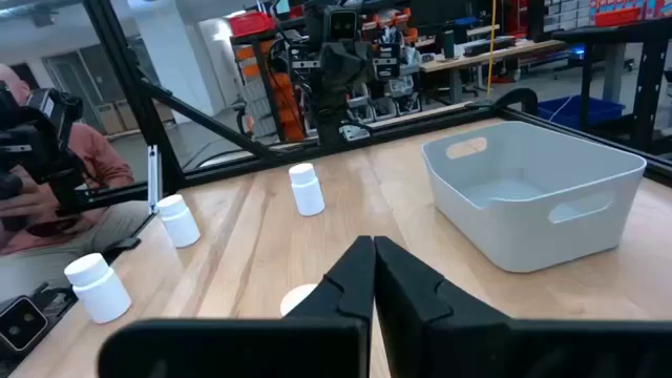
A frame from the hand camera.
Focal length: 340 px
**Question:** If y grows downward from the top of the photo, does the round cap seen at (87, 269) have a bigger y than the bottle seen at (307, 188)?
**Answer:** yes

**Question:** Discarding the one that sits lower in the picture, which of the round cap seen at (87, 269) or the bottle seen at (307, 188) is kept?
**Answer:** the bottle

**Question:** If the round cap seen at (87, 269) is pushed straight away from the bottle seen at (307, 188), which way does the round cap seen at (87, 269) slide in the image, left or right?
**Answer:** left

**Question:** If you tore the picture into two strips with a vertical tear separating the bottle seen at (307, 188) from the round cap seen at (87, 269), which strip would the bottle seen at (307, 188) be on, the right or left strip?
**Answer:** right

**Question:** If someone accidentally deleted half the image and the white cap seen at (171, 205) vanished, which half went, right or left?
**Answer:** left

